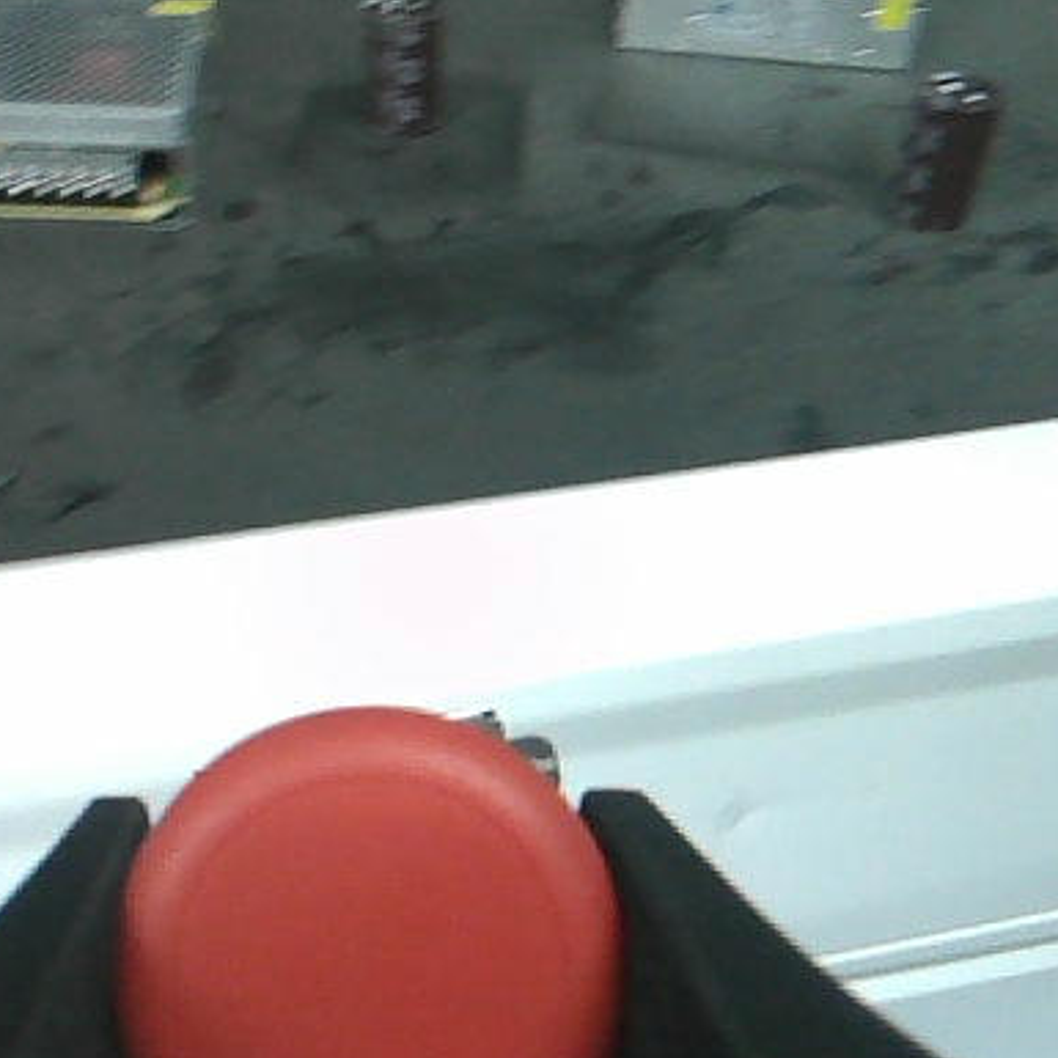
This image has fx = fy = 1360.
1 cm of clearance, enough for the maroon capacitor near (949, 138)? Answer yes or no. No
